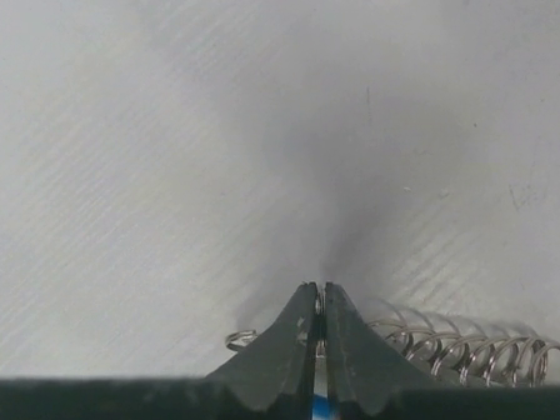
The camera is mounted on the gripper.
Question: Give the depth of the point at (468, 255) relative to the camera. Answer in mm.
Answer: Approximately 155 mm

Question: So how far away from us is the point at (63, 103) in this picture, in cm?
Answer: Approximately 16.8 cm

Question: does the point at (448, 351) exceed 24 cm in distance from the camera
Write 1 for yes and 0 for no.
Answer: 0

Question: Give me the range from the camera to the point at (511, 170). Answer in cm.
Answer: Approximately 15.2 cm

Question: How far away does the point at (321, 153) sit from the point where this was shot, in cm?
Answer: Approximately 15.9 cm

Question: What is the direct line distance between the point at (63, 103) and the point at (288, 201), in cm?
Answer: Approximately 8.0 cm

